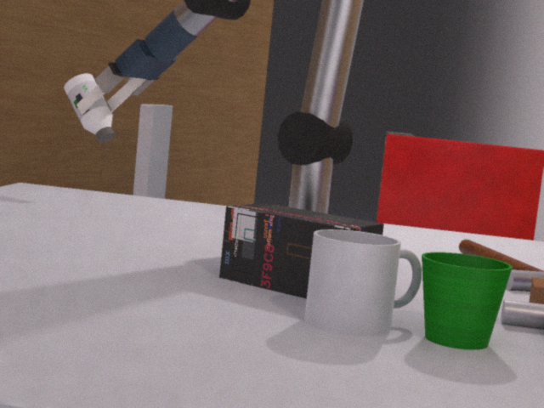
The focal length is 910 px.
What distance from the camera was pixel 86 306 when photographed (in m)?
0.881

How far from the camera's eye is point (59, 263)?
3.519ft

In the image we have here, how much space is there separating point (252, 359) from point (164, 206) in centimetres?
94.7

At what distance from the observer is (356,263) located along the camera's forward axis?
865 millimetres

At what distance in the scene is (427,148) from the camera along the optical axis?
2.489 m

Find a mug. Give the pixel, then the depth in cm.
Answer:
[356, 282], 86.7 cm

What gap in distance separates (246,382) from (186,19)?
84.2 centimetres

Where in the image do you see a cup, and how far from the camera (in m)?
(461, 297), 0.850 m

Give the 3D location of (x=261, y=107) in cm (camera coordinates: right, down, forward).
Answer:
(-7.5, -67.9, 641.7)

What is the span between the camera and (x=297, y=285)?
1.019 metres

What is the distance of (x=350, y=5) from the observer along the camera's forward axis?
1.212m

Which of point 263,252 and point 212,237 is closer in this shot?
point 263,252

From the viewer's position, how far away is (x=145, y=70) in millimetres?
1489

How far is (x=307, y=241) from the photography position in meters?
1.010

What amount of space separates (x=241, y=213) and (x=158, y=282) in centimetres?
12.5

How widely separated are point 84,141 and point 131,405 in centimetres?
441.4

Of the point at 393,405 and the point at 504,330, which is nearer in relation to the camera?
the point at 393,405

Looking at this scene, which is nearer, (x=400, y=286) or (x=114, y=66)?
(x=400, y=286)

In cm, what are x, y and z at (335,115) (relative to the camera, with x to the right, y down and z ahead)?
(8.6, -12.1, 124.5)
